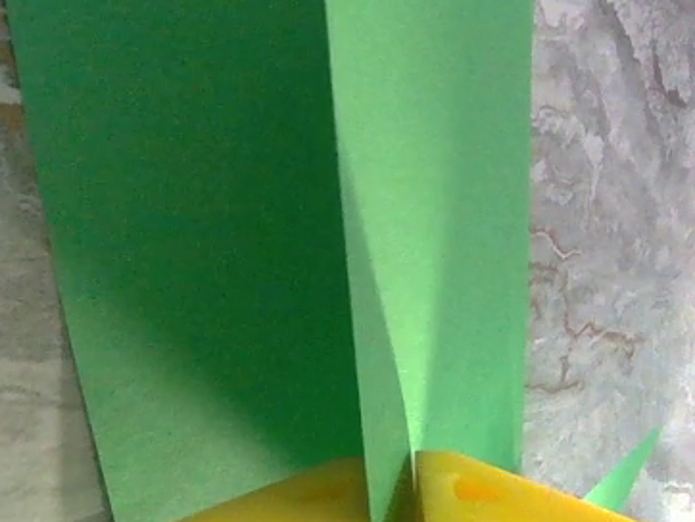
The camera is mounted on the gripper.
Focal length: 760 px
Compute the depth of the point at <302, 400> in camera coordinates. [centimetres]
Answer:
11.5 centimetres
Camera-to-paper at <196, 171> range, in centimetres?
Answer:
9.1 centimetres
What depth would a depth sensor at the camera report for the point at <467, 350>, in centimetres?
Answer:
14.7 centimetres
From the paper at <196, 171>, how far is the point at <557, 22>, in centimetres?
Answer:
9.5 centimetres
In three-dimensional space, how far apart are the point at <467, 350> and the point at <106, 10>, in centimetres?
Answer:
9.5 centimetres
